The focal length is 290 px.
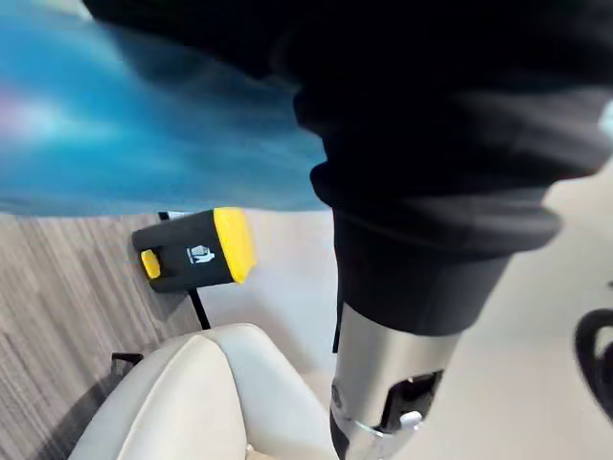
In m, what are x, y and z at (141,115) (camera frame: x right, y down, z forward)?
(-0.072, -0.051, 0.121)

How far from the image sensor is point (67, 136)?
0.15m

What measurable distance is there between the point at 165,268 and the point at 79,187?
44.51 inches

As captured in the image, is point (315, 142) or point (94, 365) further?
point (94, 365)

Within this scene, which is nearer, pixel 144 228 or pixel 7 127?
pixel 7 127

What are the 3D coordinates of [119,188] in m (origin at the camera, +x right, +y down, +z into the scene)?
(-0.090, -0.023, 0.134)

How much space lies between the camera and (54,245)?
2.556 ft

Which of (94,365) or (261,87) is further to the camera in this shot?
(94,365)

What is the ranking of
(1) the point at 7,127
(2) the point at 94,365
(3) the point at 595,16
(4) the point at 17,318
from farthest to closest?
(2) the point at 94,365
(4) the point at 17,318
(1) the point at 7,127
(3) the point at 595,16

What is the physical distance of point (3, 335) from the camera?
0.63 meters

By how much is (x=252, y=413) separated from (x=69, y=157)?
3.217 ft

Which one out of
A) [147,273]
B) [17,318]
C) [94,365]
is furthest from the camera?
[147,273]

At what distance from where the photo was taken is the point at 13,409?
0.61m

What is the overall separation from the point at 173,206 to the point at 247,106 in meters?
0.07

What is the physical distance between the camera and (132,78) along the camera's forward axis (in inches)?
4.45

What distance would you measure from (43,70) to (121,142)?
0.07 meters

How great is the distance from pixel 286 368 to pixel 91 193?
93.9 centimetres

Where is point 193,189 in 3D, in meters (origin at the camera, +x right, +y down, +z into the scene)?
(-0.062, -0.025, 0.149)

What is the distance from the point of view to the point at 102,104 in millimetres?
117

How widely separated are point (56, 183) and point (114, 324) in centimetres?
93.3

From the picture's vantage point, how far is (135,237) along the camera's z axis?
1.05 m

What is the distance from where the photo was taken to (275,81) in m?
0.11

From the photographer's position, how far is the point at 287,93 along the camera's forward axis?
120 millimetres
